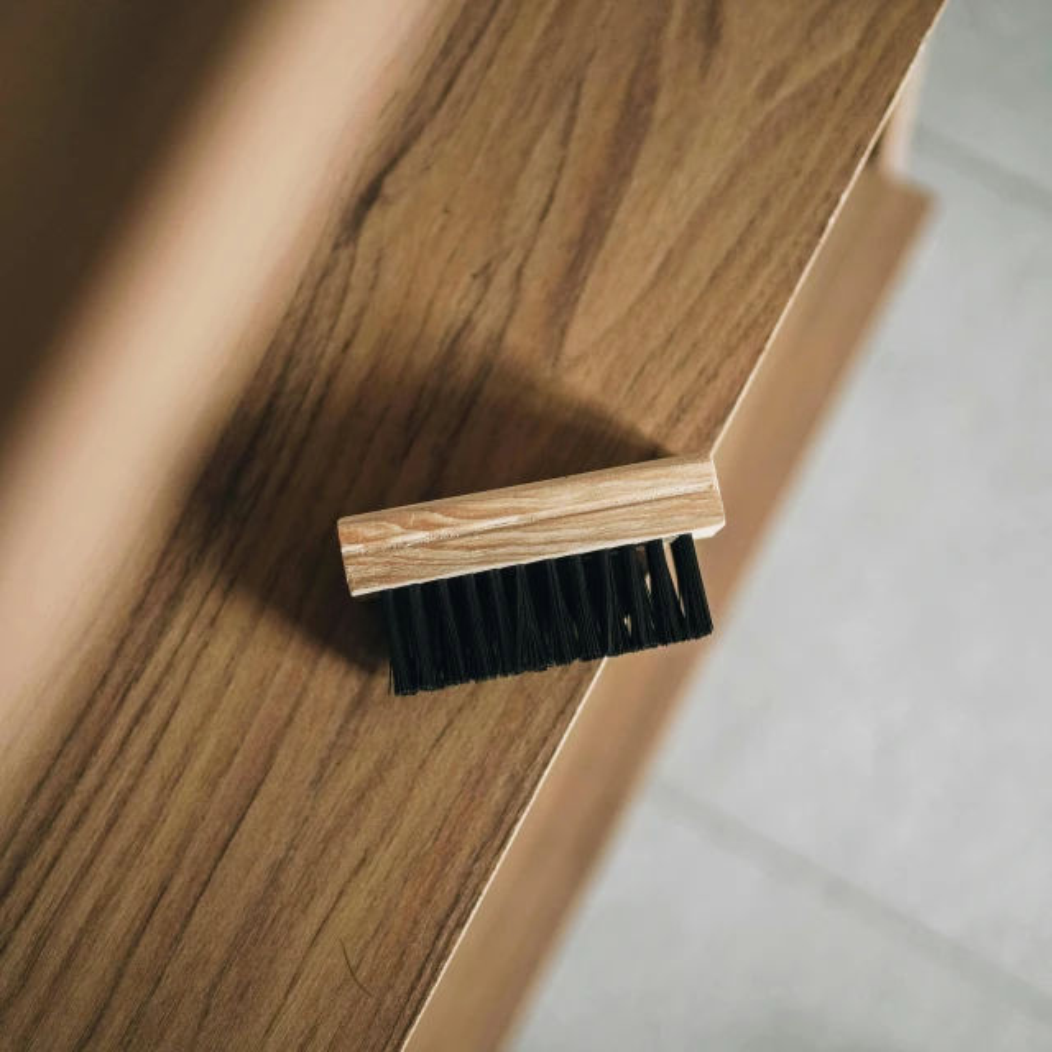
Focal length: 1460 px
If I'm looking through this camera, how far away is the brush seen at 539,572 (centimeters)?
37.7 centimeters
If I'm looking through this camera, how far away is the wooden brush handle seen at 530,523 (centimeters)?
35.9 centimeters
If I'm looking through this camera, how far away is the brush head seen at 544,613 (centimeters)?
37.7 centimeters
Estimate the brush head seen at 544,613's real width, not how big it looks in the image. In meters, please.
0.026 meters
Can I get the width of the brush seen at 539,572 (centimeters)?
4.5 centimeters
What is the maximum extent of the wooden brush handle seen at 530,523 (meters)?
0.093 meters
